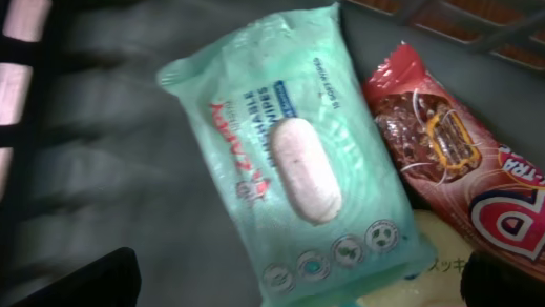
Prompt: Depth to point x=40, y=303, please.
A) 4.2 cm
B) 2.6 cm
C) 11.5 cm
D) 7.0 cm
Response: D)

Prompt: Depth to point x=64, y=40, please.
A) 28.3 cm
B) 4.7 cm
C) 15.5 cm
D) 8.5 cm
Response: C)

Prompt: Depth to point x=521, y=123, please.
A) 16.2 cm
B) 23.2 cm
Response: A)

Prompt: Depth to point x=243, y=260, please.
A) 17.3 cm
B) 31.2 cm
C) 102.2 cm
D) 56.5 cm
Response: A)

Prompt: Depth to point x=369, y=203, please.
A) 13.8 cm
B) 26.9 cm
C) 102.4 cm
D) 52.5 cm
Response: A)

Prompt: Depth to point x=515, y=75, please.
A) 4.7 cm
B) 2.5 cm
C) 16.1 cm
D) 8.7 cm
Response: C)

